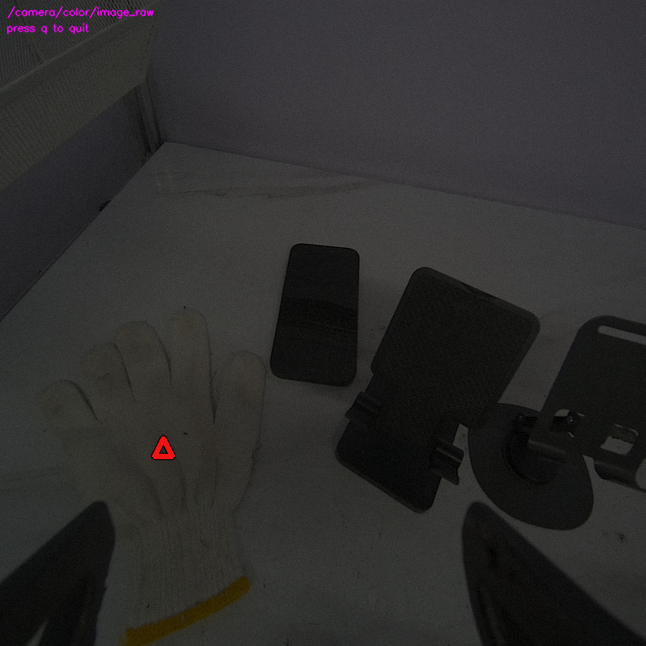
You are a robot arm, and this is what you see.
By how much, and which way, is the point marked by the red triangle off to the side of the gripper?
Left by 3.6 inches.
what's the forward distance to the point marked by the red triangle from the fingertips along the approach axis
~5.0 inches.
